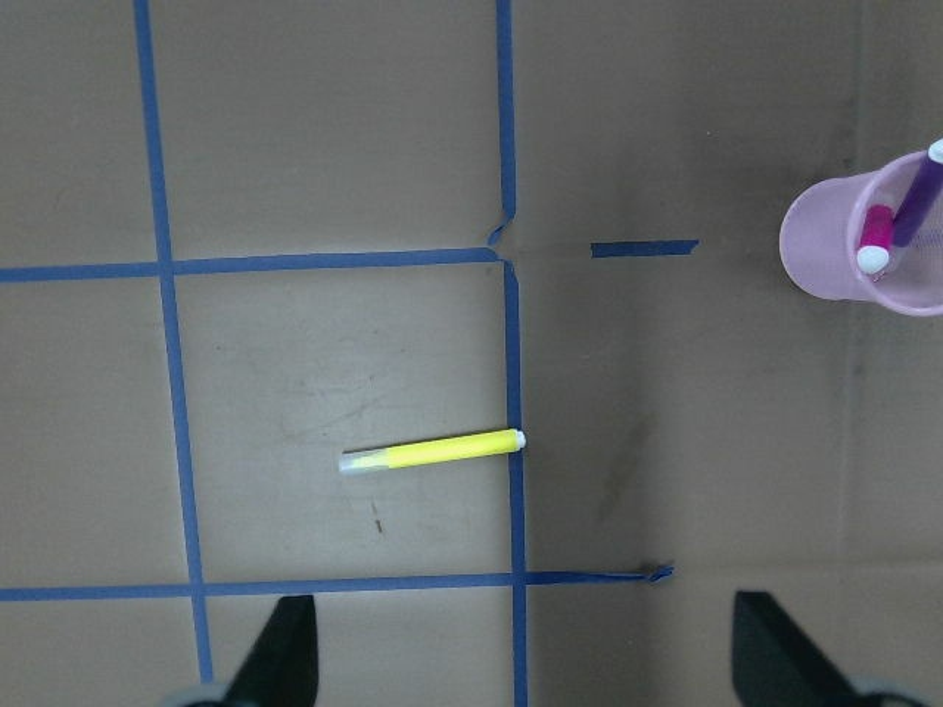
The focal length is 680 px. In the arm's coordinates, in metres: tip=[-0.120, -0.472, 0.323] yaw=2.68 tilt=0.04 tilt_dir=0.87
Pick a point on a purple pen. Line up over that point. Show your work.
Purple pen: at (915, 202)
Where the gripper would land: (497, 372)
Offset right in the picture ≈ 0.237 m
Offset up in the picture ≈ 0.110 m
Picture right, in the arm's axes = (cos(yaw), sin(yaw)) = (cos(2.68), sin(2.68)) = (-0.895, 0.445)
Picture up, in the arm's axes = (-sin(yaw), cos(yaw)) = (-0.445, -0.895)
Move = offset right × picture right + offset up × picture up = 0.237 × (-0.895, 0.445) + 0.110 × (-0.445, -0.895) = (-0.261, 0.007) m
Target = tip + move = (-0.120, -0.472) + (-0.261, 0.007) = (-0.381, -0.465) m
Distance to move = √((-0.261)² + 0.007²) = 0.261 m
Lined up already (within 0.02 m)? 0.261 ≥ 0.02, so no
